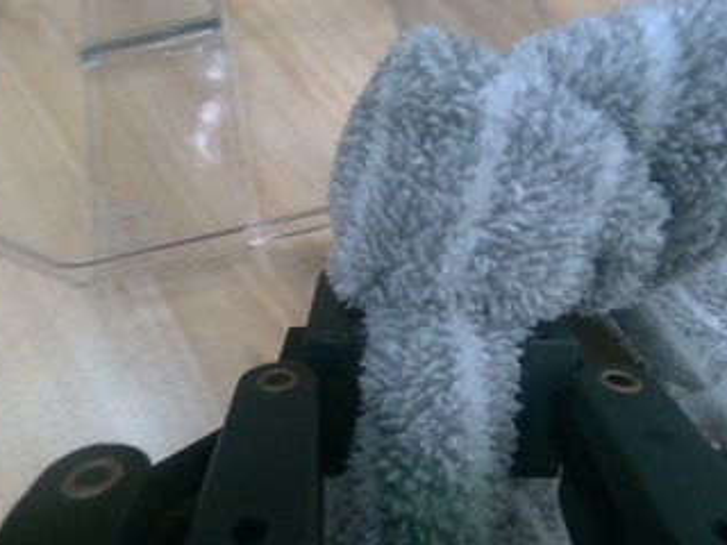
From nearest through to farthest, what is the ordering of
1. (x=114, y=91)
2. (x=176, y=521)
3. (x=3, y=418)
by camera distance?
(x=176, y=521) < (x=3, y=418) < (x=114, y=91)

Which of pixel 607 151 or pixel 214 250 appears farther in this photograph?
pixel 214 250

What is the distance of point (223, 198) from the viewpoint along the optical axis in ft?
0.471

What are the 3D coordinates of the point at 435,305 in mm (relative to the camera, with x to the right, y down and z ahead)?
(11, 5, 79)

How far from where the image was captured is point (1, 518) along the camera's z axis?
125 millimetres

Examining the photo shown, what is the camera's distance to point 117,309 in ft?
0.450

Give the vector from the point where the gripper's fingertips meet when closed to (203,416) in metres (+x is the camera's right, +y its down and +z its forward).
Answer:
(-0.052, 0.031, 0.015)

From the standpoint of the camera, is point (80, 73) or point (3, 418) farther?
point (80, 73)

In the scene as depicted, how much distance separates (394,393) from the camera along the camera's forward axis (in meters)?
0.074

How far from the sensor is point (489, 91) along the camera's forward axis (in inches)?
2.79

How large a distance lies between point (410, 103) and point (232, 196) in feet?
0.276

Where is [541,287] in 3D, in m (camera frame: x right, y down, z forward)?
(0.028, 0.002, 0.077)

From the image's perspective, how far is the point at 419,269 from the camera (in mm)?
78

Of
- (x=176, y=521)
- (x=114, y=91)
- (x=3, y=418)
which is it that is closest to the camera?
(x=176, y=521)

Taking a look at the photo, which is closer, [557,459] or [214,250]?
[557,459]

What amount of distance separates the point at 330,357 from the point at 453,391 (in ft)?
0.063

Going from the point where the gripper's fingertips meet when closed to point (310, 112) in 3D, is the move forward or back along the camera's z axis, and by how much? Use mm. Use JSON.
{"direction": "forward", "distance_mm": 37}

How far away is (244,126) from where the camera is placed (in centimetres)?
15.0

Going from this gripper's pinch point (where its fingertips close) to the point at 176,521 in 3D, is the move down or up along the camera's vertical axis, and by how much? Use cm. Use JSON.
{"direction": "down", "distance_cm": 2.5}

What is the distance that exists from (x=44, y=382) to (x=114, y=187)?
58 mm

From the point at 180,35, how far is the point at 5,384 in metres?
0.117

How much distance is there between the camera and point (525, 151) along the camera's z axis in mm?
72

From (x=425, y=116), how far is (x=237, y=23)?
0.386 feet

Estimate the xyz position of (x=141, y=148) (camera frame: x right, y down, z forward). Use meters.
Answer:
(-0.067, -0.038, 0.151)

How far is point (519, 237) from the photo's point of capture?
0.075 m

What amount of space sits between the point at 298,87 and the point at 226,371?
8.7 centimetres

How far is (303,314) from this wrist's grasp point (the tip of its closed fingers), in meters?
0.034
